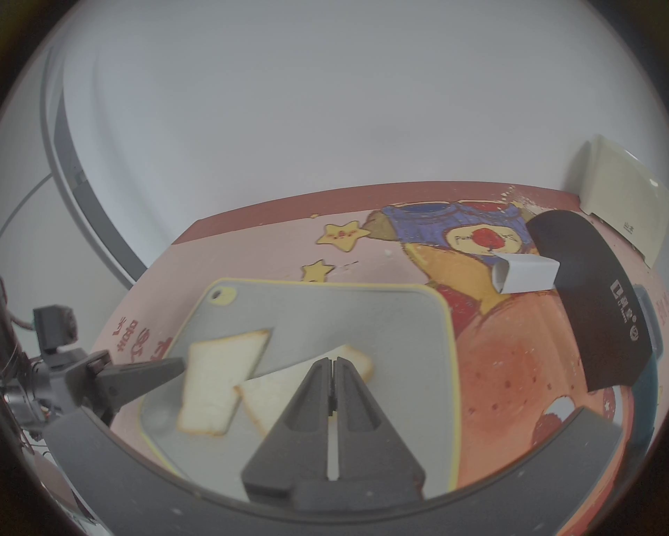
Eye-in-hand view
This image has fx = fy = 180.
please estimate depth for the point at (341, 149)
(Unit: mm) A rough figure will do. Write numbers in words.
Two hundred eighty-three millimetres.
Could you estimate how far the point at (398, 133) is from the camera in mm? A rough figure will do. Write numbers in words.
Two hundred forty-four millimetres.
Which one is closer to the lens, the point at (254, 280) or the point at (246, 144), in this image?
The point at (254, 280).
